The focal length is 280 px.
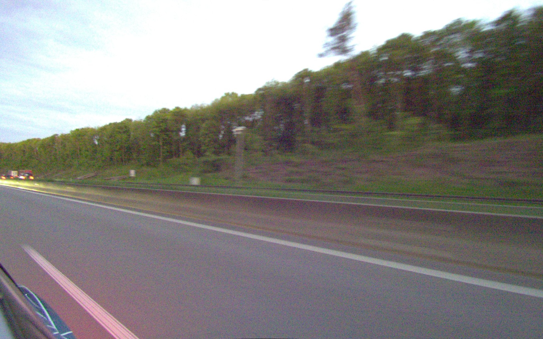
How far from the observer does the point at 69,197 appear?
18415 millimetres

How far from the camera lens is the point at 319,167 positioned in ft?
122

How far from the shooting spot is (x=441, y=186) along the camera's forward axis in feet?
80.8

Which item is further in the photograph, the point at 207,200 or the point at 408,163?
the point at 408,163

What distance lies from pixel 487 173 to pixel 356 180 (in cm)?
1138

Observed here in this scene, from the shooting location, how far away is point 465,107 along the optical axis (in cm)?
5062

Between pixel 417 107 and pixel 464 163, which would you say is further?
pixel 417 107

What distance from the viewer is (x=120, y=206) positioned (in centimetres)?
1306

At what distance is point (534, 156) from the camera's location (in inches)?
956

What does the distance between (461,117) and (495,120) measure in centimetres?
640

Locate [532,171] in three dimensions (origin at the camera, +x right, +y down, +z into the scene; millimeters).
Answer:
(21200, 251, 22534)

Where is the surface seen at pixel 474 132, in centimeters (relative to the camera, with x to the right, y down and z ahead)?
(3863, -658, 5255)

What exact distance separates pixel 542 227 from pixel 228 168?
151 feet

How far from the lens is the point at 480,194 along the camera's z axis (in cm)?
2184

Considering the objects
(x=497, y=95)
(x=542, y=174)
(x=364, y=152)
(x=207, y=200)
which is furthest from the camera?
(x=497, y=95)

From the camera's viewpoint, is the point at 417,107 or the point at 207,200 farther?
the point at 417,107

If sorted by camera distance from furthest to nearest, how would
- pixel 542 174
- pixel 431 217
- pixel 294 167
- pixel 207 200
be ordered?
pixel 294 167 > pixel 542 174 > pixel 207 200 > pixel 431 217

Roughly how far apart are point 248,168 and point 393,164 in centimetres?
2261

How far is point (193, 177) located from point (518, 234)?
50.8 meters

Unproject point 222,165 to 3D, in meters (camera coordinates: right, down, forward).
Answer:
(-7.65, -0.43, 48.86)

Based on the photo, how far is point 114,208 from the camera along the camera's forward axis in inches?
491

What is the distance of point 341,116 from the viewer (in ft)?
227

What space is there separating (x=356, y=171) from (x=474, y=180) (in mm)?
11326
